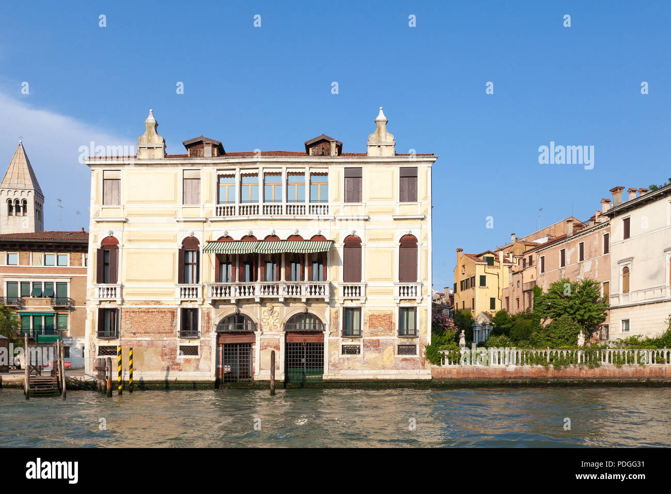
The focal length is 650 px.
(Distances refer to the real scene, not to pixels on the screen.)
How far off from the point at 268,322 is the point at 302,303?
1703 mm

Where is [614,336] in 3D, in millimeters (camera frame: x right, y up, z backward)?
(14937, -4795, -35000)

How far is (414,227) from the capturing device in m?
28.4

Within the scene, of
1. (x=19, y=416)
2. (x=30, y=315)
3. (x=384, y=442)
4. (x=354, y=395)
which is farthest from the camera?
(x=30, y=315)

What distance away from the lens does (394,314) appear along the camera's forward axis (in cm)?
2838

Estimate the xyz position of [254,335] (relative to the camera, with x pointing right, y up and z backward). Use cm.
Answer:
(-356, -385, -2861)

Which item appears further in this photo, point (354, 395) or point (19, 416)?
point (354, 395)

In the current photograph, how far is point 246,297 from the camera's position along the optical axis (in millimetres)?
28125

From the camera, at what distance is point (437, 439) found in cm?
1608

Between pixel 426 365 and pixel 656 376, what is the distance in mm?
9881

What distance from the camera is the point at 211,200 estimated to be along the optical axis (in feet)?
95.2

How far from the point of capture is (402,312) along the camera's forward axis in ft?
93.6

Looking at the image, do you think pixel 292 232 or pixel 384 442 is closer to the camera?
pixel 384 442

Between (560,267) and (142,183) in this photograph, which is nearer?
(142,183)

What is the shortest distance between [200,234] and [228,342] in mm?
4926

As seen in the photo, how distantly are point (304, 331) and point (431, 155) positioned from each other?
943 centimetres

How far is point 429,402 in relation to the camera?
23000 millimetres

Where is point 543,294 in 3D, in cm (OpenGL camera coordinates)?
(1257, -286, -3956)

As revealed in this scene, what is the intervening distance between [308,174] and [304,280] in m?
4.65

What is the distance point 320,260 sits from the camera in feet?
95.1

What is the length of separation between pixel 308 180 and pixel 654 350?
16803 millimetres

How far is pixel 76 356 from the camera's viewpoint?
4028 cm

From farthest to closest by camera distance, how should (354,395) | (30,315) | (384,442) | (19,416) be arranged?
(30,315) > (354,395) > (19,416) > (384,442)
